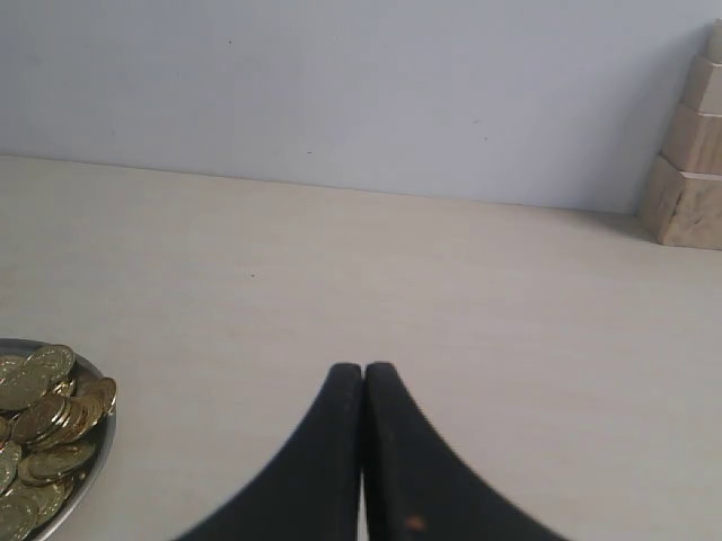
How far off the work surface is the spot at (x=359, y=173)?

~2.2 centimeters

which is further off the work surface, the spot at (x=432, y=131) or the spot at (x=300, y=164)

The spot at (x=432, y=131)

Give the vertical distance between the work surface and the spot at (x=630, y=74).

~15.7 centimeters

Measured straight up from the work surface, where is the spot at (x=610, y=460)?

~0.0 centimeters

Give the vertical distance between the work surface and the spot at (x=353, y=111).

~9.7 centimeters

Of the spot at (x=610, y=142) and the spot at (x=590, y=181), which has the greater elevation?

The spot at (x=610, y=142)

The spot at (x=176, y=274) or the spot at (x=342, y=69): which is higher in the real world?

The spot at (x=342, y=69)

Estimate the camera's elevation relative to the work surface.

~27.8 centimeters

